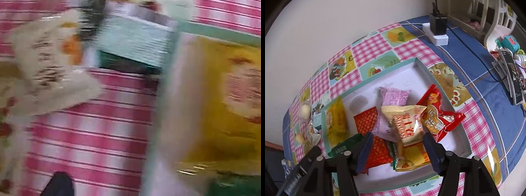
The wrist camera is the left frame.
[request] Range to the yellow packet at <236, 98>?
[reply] 17.6 cm
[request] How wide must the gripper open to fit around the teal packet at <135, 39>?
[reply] 5.6 cm
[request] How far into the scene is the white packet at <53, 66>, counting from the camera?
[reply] 20.5 cm
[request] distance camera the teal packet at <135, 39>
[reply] 21.2 cm
